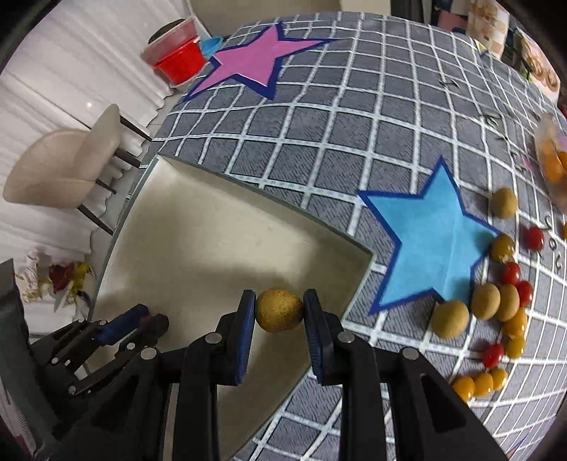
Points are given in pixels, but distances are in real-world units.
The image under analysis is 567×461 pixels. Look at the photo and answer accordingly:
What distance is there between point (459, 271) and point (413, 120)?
0.14 meters

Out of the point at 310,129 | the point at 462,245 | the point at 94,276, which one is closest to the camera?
the point at 462,245

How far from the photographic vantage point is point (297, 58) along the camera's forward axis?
0.20 m

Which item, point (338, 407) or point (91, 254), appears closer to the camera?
point (338, 407)

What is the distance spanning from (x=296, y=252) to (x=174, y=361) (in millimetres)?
108

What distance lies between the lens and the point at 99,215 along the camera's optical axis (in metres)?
1.12

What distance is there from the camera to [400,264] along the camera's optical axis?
0.13 meters

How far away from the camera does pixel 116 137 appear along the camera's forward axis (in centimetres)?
59.3

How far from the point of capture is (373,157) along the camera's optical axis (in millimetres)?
152

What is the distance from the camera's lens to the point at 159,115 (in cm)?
118.6

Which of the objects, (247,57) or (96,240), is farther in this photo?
(96,240)

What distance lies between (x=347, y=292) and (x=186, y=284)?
0.13 metres

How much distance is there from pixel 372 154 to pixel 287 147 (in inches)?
2.86

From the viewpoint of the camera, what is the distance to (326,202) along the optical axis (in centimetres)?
15.6

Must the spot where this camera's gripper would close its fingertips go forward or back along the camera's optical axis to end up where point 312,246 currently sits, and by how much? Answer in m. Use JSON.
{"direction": "forward", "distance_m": 0.021}

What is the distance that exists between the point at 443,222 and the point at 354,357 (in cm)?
12.6

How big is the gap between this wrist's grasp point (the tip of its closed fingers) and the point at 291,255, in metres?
0.04

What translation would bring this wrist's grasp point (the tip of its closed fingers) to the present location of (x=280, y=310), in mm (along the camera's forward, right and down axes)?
(-23, 0, -2)

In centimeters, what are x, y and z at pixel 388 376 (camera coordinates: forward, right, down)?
(6.3, 4.2, 5.1)

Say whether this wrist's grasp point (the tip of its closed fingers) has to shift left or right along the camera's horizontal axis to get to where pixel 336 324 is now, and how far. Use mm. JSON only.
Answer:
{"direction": "right", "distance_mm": 25}

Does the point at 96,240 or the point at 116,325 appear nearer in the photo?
the point at 116,325

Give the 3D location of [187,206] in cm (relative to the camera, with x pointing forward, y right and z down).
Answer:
(19.1, -8.6, -3.3)

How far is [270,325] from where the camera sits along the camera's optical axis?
0.11 meters

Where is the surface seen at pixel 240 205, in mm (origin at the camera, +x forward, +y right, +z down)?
(174, -31, -29)

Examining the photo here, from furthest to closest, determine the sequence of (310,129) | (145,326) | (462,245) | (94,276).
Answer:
1. (94,276)
2. (310,129)
3. (145,326)
4. (462,245)

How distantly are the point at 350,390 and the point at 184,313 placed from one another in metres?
0.16

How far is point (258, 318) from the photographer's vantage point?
110mm
